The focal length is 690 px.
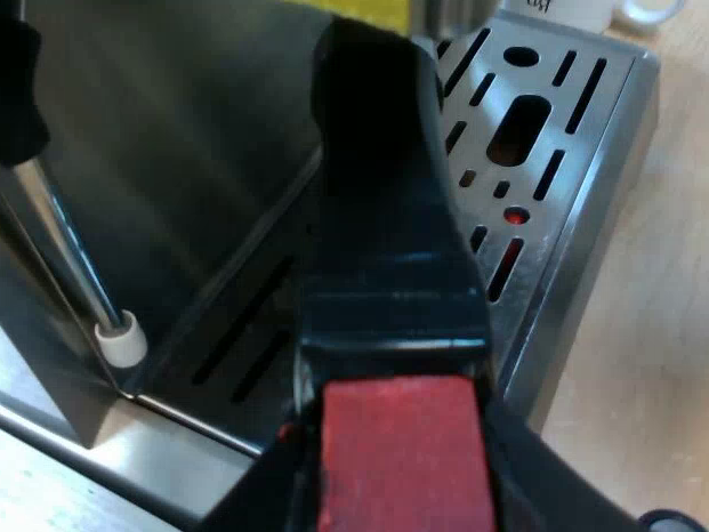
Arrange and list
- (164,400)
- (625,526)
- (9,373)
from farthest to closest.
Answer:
(164,400)
(9,373)
(625,526)

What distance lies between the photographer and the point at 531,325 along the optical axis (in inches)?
10.10

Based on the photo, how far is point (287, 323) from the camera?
256 millimetres

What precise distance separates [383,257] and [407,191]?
1.5cm

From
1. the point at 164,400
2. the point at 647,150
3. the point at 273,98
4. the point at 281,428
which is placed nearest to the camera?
the point at 281,428

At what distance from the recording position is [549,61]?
360 mm

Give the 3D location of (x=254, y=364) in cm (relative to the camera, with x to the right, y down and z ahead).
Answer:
(-3.5, 3.5, 24.4)

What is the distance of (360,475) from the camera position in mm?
82

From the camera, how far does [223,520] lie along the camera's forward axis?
7.7 centimetres

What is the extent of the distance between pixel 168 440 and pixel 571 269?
0.165 meters

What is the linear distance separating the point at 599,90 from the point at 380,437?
30.5cm

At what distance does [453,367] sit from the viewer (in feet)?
0.299

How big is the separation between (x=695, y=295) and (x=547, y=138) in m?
0.106

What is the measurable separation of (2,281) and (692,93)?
42.0 cm

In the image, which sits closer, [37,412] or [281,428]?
[281,428]

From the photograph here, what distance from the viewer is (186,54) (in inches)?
8.15

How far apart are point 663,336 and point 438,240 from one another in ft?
0.838

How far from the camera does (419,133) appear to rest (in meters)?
0.121

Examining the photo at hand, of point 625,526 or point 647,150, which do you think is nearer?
point 625,526

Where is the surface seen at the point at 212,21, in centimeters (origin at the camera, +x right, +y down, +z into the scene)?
(-4.3, -7.4, 21.4)

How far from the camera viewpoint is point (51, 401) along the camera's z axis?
8.27 inches

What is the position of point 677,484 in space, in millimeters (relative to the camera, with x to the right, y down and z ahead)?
(128, 87, 273)

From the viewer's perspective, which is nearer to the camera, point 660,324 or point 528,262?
point 528,262
